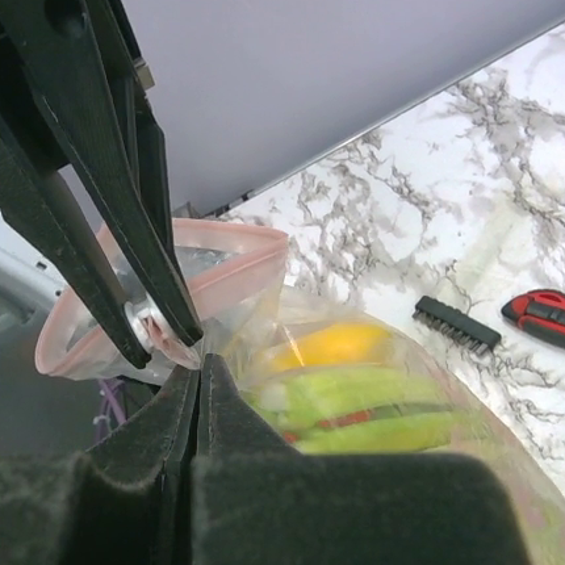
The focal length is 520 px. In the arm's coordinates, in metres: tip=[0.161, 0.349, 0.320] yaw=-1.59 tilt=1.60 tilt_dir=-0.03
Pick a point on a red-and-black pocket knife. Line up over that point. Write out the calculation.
Red-and-black pocket knife: at (547, 314)
Spot straight below the gripper: (204, 366)
Offset right in the picture ≈ 0.146 m
Offset up in the picture ≈ 0.169 m
Picture right, in the arm's axes = (cos(yaw), sin(yaw)) = (cos(-1.59), sin(-1.59)) = (-0.019, -1.000)
Picture up, in the arm's axes = (-sin(yaw), cos(yaw)) = (1.000, -0.019)
Move = offset right × picture right + offset up × picture up = 0.146 × (-0.019, -1.000) + 0.169 × (1.000, -0.019) = (0.166, -0.149) m
Goal = tip + move = (0.161, 0.349) + (0.166, -0.149) = (0.327, 0.200) m
Distance to move = √(0.166² + (-0.149)²) = 0.223 m
Lined up before the move (within 0.02 m)? 0.223 ≥ 0.02, so no
